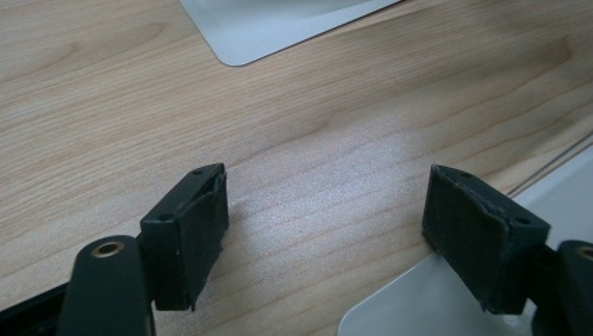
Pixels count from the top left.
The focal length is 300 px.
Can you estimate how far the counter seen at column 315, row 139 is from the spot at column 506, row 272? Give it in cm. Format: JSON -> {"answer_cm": 7.7}
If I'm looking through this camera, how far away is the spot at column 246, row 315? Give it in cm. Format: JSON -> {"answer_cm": 9.1}
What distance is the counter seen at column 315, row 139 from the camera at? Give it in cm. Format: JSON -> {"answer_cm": 12.3}
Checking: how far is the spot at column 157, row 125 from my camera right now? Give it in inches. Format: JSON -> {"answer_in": 5.0}
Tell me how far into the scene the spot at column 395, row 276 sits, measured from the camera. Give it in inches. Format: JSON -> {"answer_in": 3.8}
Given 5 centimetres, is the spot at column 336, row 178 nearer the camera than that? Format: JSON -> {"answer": false}
